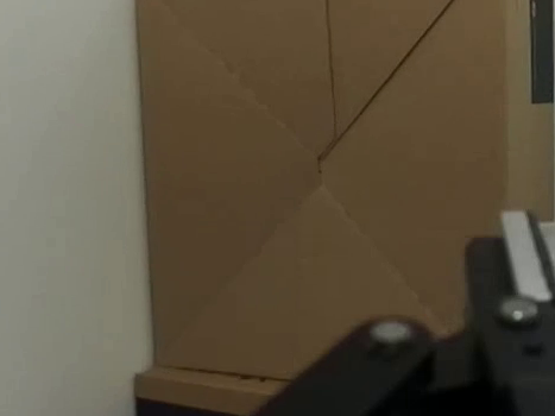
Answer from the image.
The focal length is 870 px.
<question>Estimate how far the surface at x=38, y=345 lies from the surface at x=253, y=241 in the physical scene. I need it in cm.</question>
<answer>34 cm</answer>
<question>How far from the camera would you say the surface at x=38, y=345 is (cm)?</question>
<answer>135 cm</answer>
<question>Compute the depth of the surface at x=370, y=232 in camera coordinates. I need it in cm.</question>
<answer>130 cm</answer>
<question>How far is it from the surface at x=549, y=415 over to the surface at x=304, y=306 (cm)?</question>
<answer>130 cm</answer>
